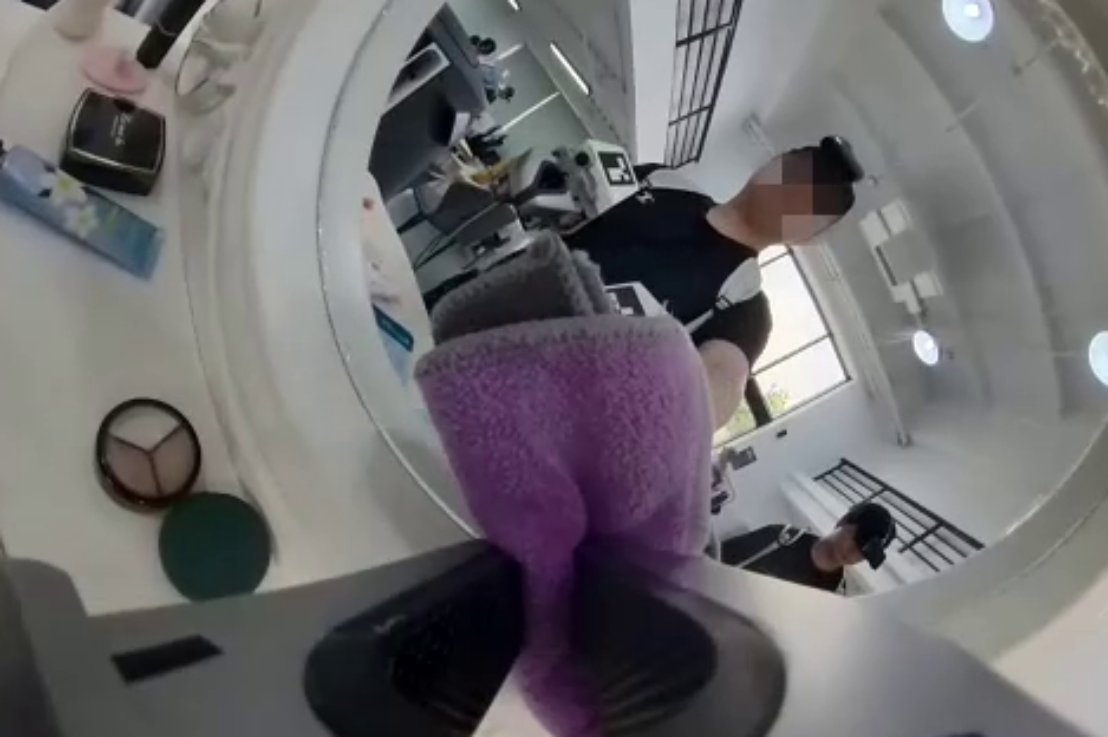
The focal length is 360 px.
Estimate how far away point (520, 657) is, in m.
0.10
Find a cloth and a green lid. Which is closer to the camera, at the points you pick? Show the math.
Cloth: at (570, 409), depth ≈ 9.4 cm
Green lid: at (235, 537), depth ≈ 12.6 cm
Compare the depths: 9.4 < 12.6
Closer: cloth
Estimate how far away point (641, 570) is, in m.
0.08
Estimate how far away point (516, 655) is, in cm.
9.4
